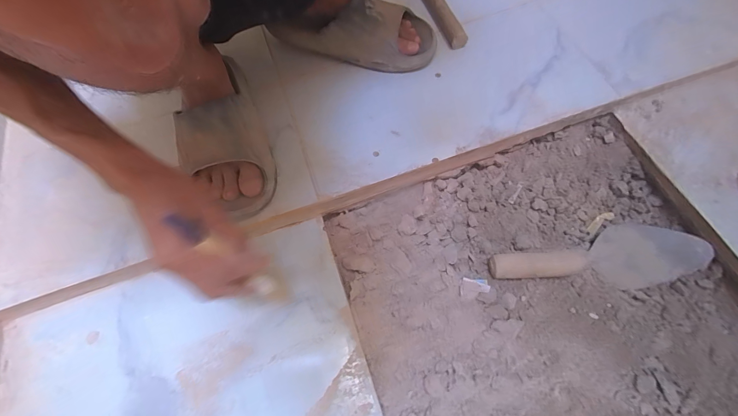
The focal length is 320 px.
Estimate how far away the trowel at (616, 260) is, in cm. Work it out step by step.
Opposite edges: (490, 256), (714, 256)
True size ~ 30.2 cm
Apparent size = 714 - 490 = 224 px
Depth = focal length * true size / apparent size = 320 * 30.2 / 224 = 43.1 cm
